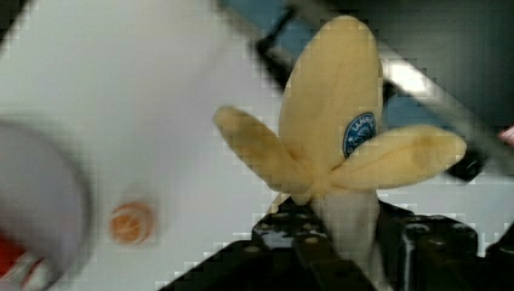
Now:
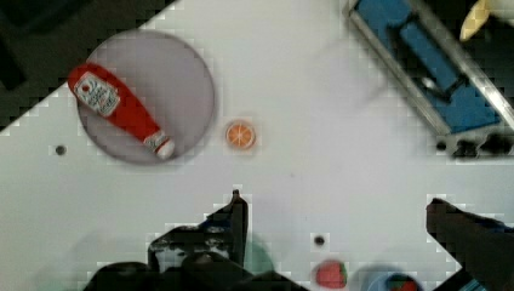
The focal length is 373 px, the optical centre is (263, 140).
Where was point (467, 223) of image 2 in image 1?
on the gripper
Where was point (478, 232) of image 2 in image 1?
on the gripper
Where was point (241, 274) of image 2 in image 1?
on the gripper
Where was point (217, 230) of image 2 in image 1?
on the gripper
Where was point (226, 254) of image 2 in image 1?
on the gripper
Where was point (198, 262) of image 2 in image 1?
on the gripper
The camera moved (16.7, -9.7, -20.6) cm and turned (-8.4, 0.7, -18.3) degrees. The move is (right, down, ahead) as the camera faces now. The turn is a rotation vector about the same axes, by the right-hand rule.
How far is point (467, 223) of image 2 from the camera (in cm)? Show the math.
In image 1: it moves with the camera, so can't triangulate
Depth ~ 13.8 cm
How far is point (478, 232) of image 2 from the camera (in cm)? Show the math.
In image 1: it moves with the camera, so can't triangulate
Depth ~ 13.2 cm
